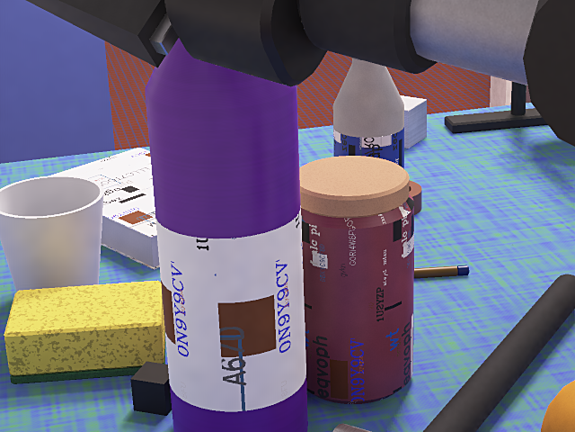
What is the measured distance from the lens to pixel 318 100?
163.14 inches

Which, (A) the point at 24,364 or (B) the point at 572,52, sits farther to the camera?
(A) the point at 24,364

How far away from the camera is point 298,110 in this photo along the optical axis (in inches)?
159.42

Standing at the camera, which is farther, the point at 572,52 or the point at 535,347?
the point at 535,347

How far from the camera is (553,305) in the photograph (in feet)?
2.874

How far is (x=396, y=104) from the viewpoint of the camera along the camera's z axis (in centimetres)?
97.8

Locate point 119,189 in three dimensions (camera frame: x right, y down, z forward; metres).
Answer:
(-0.155, -0.024, 1.104)

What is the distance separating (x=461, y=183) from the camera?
3.843 feet

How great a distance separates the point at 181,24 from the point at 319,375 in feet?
1.300

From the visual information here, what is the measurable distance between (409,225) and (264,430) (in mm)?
160

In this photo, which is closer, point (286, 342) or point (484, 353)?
point (286, 342)

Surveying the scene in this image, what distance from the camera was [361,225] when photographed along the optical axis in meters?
0.751

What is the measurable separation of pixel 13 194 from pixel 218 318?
0.322 metres

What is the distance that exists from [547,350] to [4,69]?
2554 mm

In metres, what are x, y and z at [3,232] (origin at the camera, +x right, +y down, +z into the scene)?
(-0.218, 0.013, 0.916)

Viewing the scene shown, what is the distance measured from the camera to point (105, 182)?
1123 mm

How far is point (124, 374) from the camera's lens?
0.850 metres

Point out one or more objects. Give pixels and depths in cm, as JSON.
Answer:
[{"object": "jar", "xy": [358, 277], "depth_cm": 76.3}, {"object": "sponge", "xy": [84, 331], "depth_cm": 83.4}]
